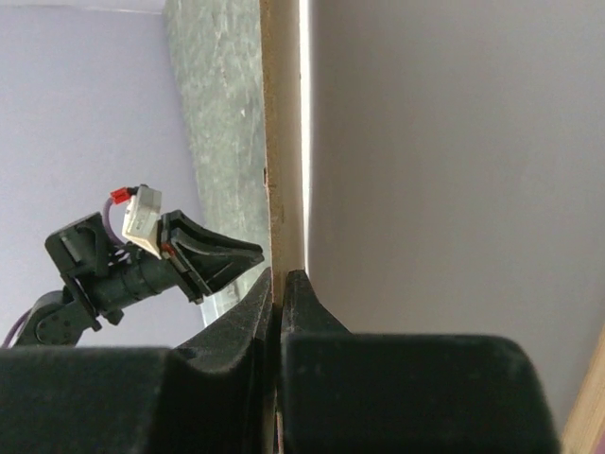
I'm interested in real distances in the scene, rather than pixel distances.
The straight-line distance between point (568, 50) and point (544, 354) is 6 inches.
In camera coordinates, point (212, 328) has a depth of 4 inches.
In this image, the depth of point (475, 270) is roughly 9 inches.
